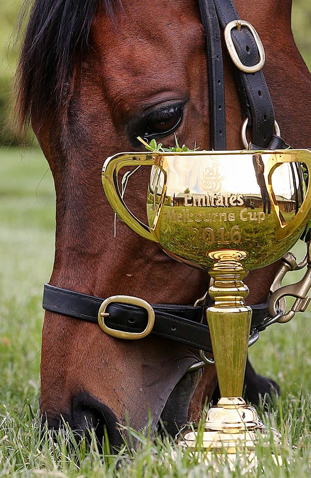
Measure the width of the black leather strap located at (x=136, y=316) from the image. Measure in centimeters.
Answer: ~2.4 cm
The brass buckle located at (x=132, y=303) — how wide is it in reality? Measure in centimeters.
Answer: ~6.2 cm
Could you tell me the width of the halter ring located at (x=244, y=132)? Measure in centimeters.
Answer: ~4.5 cm
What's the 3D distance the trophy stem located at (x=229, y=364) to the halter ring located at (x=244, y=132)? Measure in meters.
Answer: ~0.263 m
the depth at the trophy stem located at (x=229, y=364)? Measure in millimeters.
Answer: ~980 mm
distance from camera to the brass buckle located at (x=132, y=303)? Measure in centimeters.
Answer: ~101.7 cm
